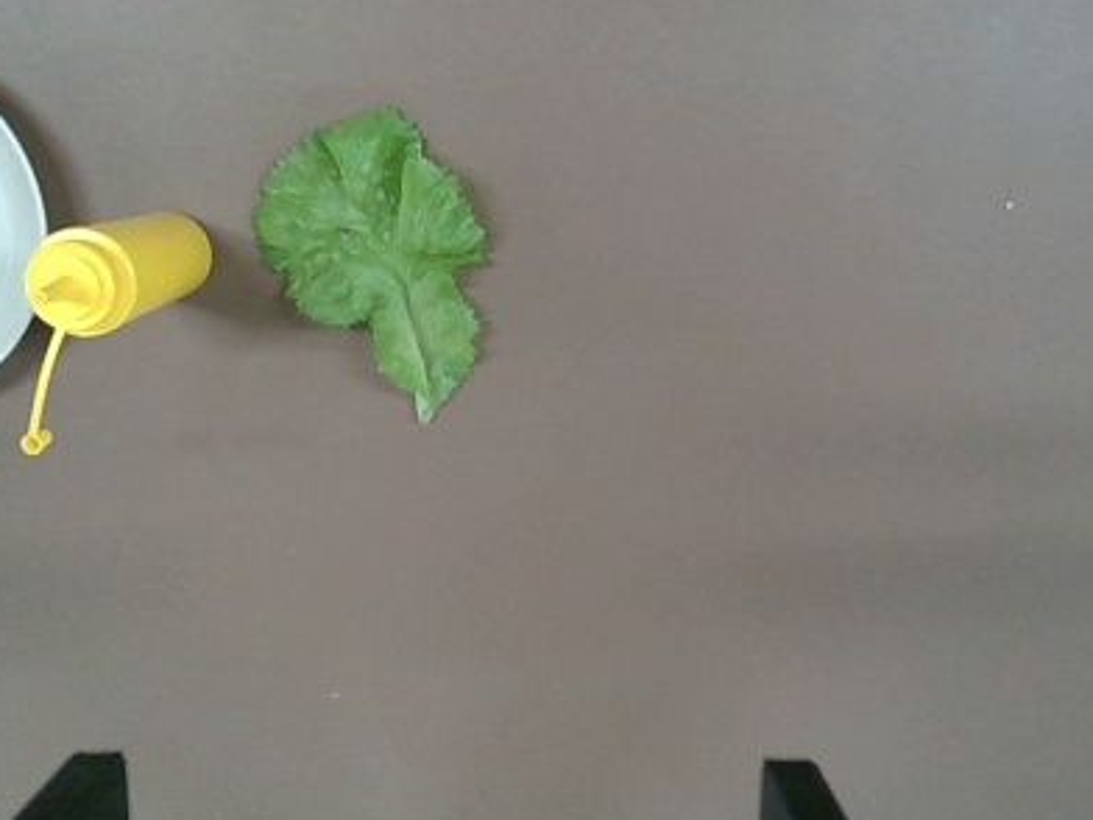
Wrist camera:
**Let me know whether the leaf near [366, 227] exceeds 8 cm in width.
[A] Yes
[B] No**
A

